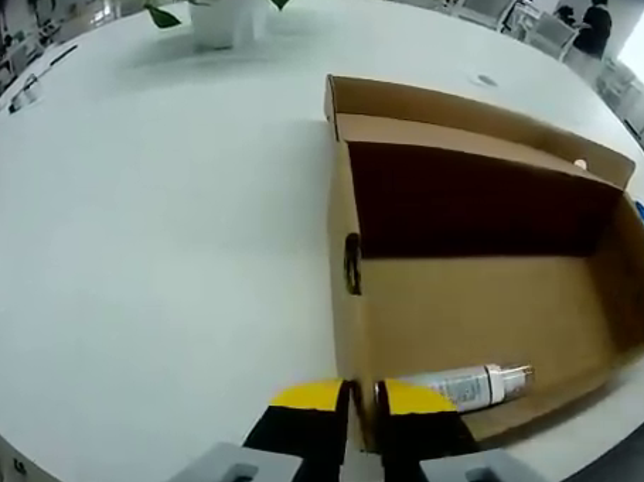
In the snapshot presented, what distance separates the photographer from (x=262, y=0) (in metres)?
0.37

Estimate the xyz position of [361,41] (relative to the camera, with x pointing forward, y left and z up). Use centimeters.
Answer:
(46.9, -6.1, 37.7)

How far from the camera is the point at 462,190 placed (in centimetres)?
18.0

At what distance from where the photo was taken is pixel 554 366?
0.570 ft

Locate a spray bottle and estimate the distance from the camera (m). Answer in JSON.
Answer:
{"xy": [472, 383], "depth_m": 0.146}

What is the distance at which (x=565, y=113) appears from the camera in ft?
1.45

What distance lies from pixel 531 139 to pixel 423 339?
1.004ft

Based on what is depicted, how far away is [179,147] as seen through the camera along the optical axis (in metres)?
0.28

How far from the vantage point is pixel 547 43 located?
180.9 centimetres

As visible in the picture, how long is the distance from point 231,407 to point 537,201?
273 millimetres

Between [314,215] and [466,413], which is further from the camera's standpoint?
[314,215]

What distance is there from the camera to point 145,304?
195mm

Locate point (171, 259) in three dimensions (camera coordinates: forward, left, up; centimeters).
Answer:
(21.6, 12.0, -1.4)

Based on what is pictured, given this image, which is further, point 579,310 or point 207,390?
point 579,310

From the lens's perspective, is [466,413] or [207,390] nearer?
[466,413]

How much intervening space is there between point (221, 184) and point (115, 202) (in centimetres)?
11.6

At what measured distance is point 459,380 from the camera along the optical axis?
14.8cm

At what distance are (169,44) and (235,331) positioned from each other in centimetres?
59.1
